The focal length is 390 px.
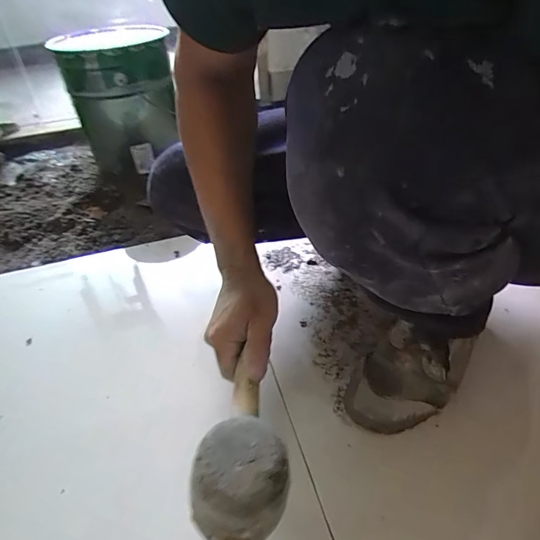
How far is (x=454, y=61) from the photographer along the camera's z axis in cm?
17.0

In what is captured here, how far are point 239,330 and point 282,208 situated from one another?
0.702 feet

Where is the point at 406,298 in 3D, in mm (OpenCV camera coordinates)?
(94, 19, 268)

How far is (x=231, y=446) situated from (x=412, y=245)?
19.1cm

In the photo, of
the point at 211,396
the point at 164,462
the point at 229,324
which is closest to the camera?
the point at 229,324

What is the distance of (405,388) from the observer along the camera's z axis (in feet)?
1.511

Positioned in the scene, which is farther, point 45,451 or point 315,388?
point 45,451

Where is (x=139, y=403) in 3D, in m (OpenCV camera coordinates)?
(-0.619, 0.634, 1.863)

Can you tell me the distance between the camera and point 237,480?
269 mm

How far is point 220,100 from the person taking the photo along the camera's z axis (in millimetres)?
416

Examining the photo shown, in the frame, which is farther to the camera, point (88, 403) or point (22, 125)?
point (88, 403)

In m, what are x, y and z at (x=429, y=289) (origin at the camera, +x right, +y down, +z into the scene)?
(0.102, 0.013, 0.251)

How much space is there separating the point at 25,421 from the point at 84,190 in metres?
0.876

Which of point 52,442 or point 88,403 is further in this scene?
point 88,403

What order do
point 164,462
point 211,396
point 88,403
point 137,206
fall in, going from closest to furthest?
1. point 137,206
2. point 88,403
3. point 164,462
4. point 211,396

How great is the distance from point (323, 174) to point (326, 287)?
484 millimetres

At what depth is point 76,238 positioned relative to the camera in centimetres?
83.6

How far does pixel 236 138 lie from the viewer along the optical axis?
430 millimetres

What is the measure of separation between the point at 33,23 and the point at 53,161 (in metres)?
0.412

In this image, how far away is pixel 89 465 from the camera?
1.571 m

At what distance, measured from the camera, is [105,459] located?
163.6 centimetres

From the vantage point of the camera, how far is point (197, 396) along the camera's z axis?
2.175m

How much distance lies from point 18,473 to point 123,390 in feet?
1.875
